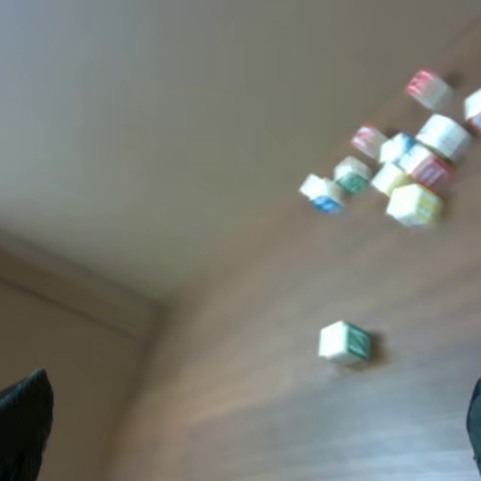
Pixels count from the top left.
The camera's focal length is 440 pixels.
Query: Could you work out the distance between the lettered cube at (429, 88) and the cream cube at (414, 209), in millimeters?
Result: 177
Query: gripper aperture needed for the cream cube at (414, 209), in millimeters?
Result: 48
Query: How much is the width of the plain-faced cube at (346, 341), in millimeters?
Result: 47
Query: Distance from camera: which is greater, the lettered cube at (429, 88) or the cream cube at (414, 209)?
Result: lettered cube
